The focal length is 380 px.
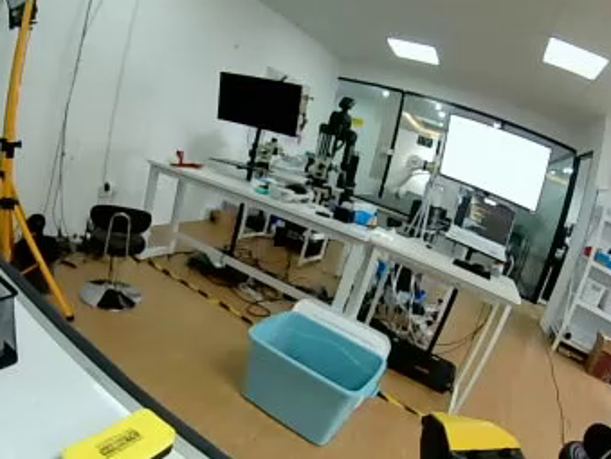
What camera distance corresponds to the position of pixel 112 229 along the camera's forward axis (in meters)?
1.68

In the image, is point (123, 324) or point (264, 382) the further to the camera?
point (123, 324)

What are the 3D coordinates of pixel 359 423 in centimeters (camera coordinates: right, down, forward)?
(28.9, 86.8, 157.1)

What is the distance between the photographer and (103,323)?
1699mm

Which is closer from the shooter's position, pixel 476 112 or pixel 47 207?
pixel 47 207

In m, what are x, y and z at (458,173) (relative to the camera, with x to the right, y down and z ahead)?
(0.873, -0.313, 2.002)

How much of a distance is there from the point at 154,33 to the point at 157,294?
213.1 centimetres

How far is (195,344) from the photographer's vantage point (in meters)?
1.80

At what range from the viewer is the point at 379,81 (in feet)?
18.43

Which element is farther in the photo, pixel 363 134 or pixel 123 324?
pixel 363 134

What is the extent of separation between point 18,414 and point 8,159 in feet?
5.68

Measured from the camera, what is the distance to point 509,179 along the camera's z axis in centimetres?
184.8

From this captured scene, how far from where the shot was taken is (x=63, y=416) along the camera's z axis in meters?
0.30

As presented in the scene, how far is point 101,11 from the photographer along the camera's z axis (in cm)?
217.4

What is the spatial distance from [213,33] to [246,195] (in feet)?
7.10

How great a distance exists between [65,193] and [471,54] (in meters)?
4.39

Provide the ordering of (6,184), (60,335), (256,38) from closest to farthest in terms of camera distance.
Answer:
(60,335)
(6,184)
(256,38)

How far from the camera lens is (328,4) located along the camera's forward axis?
3598 millimetres

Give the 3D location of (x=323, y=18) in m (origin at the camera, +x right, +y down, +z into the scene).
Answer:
(0.353, -2.503, 4.075)

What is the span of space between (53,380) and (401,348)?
2.18m

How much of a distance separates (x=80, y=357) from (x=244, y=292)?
2.19m

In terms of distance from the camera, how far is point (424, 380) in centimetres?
203.3

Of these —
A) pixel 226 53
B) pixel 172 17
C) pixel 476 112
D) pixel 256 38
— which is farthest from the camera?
pixel 476 112
